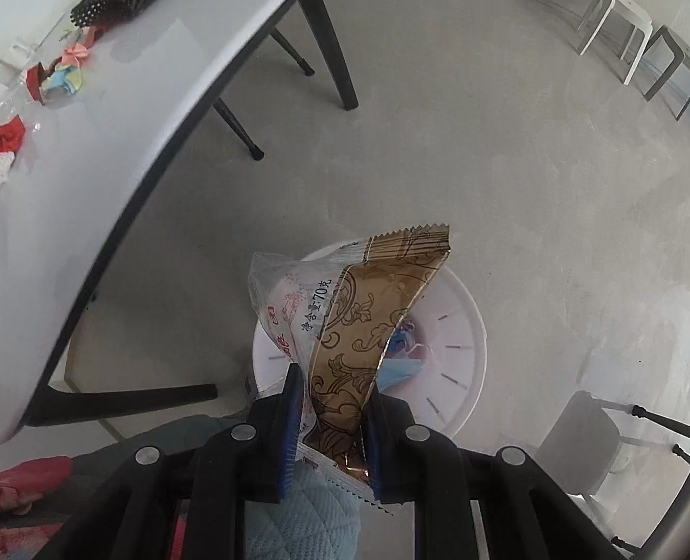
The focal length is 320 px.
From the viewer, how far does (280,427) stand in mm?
76

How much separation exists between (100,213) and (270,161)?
924mm

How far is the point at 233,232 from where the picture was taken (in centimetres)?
95.2

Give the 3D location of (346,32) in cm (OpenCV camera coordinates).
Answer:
(2.2, -107.3, 105.6)

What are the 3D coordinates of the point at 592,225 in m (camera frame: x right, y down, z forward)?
(0.824, -0.192, 0.797)

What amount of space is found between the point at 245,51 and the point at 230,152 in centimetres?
98.6

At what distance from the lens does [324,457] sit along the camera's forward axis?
91 mm

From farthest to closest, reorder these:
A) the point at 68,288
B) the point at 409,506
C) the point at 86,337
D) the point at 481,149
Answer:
the point at 86,337, the point at 481,149, the point at 409,506, the point at 68,288

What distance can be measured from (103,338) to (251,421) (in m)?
1.318

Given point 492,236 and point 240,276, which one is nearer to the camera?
point 492,236

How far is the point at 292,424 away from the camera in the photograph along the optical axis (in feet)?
0.270

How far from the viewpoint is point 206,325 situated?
91.6cm

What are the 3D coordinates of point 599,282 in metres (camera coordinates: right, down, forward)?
(0.820, -0.004, 0.767)

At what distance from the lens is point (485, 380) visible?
781 mm

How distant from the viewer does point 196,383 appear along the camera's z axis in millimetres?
894

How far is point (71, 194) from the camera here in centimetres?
14.4

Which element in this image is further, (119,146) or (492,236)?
(492,236)

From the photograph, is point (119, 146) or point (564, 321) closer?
point (119, 146)

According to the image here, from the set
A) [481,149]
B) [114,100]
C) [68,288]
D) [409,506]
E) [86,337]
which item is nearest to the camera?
[68,288]

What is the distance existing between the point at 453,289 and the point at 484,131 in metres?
0.840

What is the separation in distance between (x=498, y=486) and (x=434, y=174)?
3.099ft

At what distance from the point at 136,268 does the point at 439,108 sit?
1231mm

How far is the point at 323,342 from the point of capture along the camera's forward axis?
10.0cm
